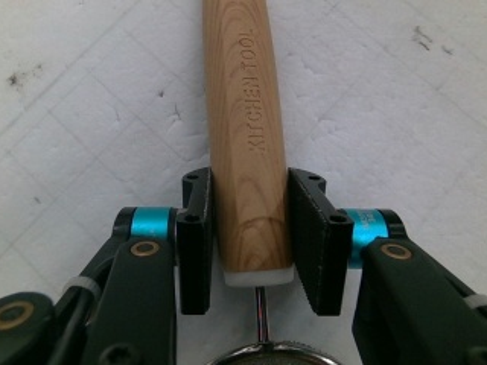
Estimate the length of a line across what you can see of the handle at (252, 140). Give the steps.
Actual size ≈ 1.8 cm
Edges: (211, 144), (282, 138)
Size in pixels = √((282 − 211)² + (144 − 138)²) = 71 px
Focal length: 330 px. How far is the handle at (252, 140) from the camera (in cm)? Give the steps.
Distance = focal length × actual size ÷ size in pixels = 330 × 1.8 ÷ 71 = 8.4 cm
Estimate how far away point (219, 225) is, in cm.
8.3
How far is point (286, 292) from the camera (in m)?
0.099
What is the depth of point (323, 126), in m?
0.111
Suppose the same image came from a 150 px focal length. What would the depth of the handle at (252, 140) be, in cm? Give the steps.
Distance = focal length × actual size ÷ size in pixels = 150 × 1.8 ÷ 71 = 3.8 cm
